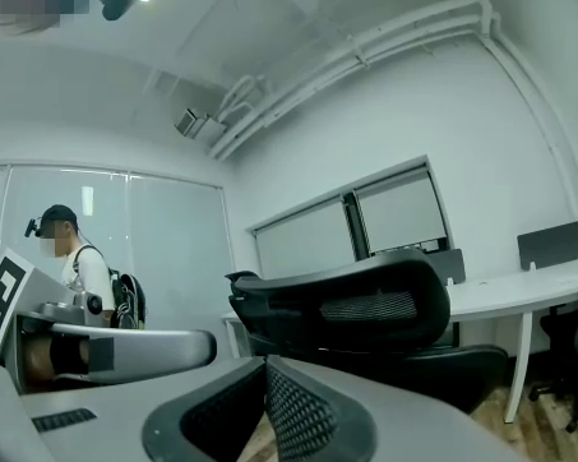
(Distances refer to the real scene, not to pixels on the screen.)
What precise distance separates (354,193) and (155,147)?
86.80 inches

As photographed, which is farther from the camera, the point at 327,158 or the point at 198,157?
the point at 198,157

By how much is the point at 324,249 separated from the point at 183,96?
273.8 centimetres

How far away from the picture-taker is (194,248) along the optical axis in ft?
6.324

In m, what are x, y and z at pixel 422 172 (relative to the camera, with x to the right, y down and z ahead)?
(1.136, -0.523, 1.504)

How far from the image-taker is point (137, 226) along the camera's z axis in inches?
60.19

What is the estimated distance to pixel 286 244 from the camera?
2.275 metres

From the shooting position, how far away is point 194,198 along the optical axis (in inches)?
83.22

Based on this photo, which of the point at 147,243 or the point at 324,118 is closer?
the point at 147,243

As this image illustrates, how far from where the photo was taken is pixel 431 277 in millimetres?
192

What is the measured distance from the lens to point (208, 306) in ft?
5.978

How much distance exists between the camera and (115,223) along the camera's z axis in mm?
1378

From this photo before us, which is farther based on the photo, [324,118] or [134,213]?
[324,118]

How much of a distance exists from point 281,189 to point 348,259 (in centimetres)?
106.4

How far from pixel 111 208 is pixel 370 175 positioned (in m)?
2.330

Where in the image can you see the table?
[527,287]

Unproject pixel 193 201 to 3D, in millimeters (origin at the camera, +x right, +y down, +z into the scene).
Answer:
(-1090, -373, 2089)

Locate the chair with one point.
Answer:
[354,312]

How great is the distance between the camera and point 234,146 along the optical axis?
235.1cm
